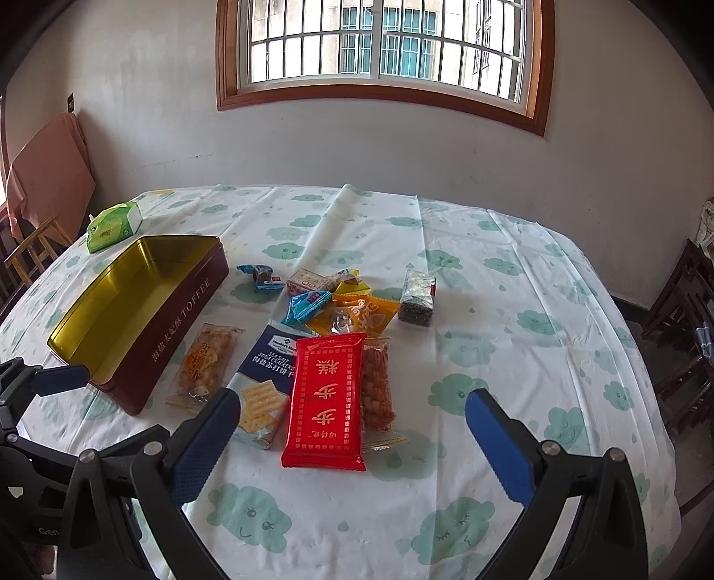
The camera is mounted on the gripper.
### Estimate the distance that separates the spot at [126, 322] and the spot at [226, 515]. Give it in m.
My estimate is 0.277 m.

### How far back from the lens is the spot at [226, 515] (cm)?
14.3 cm or so.

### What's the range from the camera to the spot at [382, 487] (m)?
The depth is 0.170 m.

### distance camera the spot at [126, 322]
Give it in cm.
Estimated at 27.3 cm.

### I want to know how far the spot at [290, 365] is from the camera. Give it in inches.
Around 9.0 in.

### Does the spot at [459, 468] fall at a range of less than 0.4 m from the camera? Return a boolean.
True

